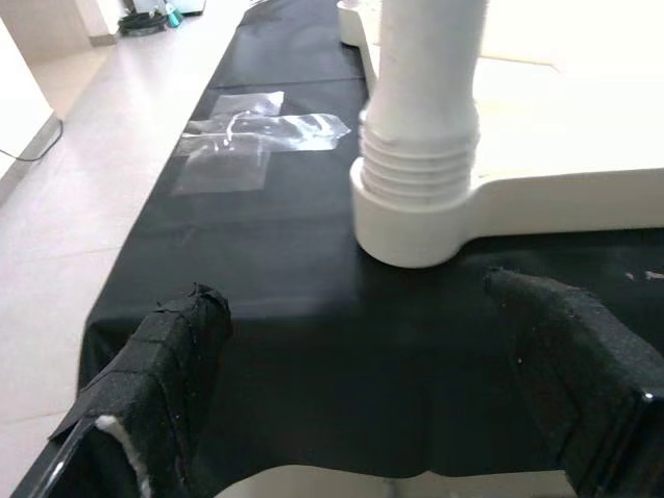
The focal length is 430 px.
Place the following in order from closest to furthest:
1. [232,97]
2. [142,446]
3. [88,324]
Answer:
[142,446], [88,324], [232,97]

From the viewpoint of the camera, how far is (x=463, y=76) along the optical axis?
4.93 inches

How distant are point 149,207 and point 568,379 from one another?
0.208 meters

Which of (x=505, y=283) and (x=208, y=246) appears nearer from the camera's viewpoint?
(x=505, y=283)

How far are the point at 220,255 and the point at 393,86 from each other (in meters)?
0.106

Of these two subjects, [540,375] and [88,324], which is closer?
[540,375]

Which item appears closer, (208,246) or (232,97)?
(208,246)

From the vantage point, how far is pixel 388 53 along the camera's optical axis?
0.422 ft

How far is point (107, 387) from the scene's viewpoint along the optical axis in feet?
0.207

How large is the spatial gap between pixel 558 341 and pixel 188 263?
155mm

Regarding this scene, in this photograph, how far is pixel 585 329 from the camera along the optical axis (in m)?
0.070

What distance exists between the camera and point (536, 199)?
0.538 ft

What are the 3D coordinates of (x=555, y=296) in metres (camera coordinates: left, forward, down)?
(-0.043, 0.079, 0.009)

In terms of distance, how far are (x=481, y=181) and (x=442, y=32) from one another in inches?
2.29

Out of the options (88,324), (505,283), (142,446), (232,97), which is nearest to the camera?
(142,446)

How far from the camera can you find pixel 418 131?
134mm

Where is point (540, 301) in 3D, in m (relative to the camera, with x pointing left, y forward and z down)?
(-0.041, 0.081, 0.010)

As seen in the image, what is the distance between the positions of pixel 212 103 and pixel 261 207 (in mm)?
149

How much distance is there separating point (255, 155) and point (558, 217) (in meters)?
0.167

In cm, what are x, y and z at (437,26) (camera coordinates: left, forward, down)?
(-3.0, 11.7, -6.2)

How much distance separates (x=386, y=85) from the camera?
0.134 metres

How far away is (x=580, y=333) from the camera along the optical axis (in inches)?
2.74

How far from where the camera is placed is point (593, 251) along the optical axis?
0.579 ft
